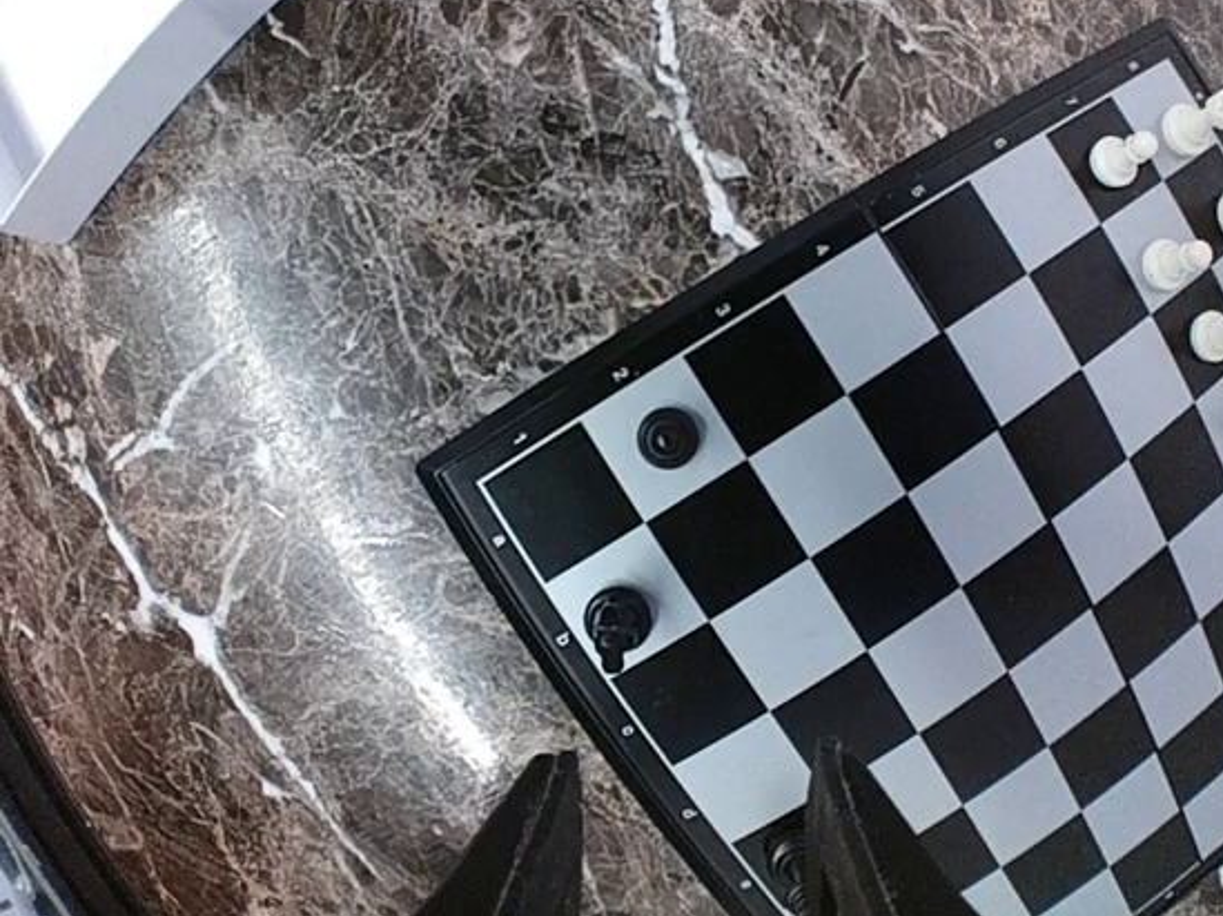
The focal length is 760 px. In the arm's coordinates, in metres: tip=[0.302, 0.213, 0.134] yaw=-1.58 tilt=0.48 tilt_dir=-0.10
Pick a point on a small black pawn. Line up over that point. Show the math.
Small black pawn: at (615, 616)
Going straight down, the gripper lands at: (678, 610)
Offset right in the image ≈ -0.017 m
Offset up in the image ≈ 0.000 m
Image right, in the arm's axes = (cos(yaw), sin(yaw)) = (cos(-1.58), sin(-1.58)) = (-0.009, -1.000)
Image up, in the arm's axes = (-sin(yaw), cos(yaw)) = (1.000, -0.009)
Move = offset right * image right + offset up * image up = -0.017 * (-0.009, -1.000) + 0.000 * (1.000, -0.009) = (0.000, 0.017) m
Target = tip + move = (0.302, 0.213) + (0.000, 0.017) = (0.302, 0.230) m
Length of the move = sqrt(0.000^2 + 0.017^2) = 0.017 m
Lined up already (within 0.02 m)? 0.017 < 0.02, so yes
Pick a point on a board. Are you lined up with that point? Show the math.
Board: at (963, 542)
Going straight down, the gripper lands at: (678, 610)
Offset right in the image ≈ 0.078 m
Offset up in the image ≈ 0.016 m
Image right, in the arm's axes = (cos(yaw), sin(yaw)) = (cos(-1.58), sin(-1.58)) = (-0.009, -1.000)
Image up, in the arm's axes = (-sin(yaw), cos(yaw)) = (1.000, -0.009)
Move = offset right * image right + offset up * image up = 0.078 * (-0.009, -1.000) + 0.016 * (1.000, -0.009) = (0.015, -0.078) m
Target = tip + move = (0.302, 0.213) + (0.015, -0.078) = (0.317, 0.135) m
Length of the move = sqrt(0.015^2 + (-0.078)^2) = 0.079 m
Lined up (within 0.02 m)? 0.079 >= 0.02, so no
